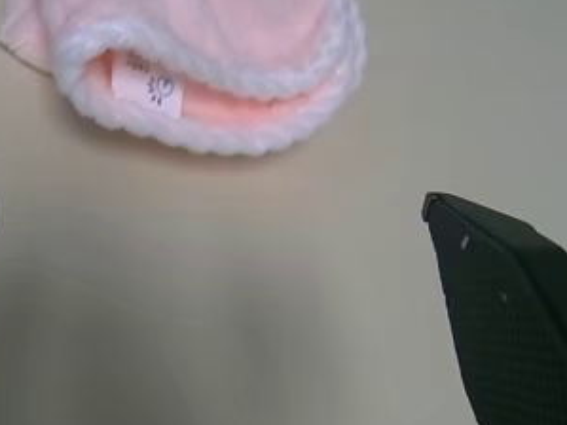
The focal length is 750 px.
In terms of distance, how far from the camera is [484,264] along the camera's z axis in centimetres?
11.3

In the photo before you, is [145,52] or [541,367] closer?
[541,367]

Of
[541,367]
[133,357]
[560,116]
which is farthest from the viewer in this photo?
[560,116]

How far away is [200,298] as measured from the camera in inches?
9.06

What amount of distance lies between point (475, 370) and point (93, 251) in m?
0.137

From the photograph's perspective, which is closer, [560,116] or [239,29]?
[239,29]

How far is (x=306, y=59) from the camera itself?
0.846 feet

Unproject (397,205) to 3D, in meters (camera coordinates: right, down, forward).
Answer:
(0.040, -0.003, 0.285)

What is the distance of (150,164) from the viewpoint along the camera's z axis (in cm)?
24.9

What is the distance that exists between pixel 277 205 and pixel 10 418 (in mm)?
115

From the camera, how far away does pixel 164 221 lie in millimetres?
240

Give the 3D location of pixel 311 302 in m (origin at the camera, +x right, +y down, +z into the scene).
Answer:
(0.008, 0.028, 0.246)

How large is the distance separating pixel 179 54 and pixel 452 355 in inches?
5.11

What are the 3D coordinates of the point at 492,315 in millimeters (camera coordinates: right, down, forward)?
(28, 14, 111)

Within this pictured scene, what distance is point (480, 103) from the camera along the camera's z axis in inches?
13.32

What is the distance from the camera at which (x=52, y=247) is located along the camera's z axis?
218 mm

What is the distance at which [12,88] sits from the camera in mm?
242

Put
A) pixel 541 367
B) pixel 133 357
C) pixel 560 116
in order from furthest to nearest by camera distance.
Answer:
pixel 560 116, pixel 133 357, pixel 541 367

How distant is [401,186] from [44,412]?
0.157m

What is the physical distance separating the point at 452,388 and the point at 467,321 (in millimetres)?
138

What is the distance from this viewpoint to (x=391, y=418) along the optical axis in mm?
234

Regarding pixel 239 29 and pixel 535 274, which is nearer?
pixel 535 274

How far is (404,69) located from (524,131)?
0.185ft
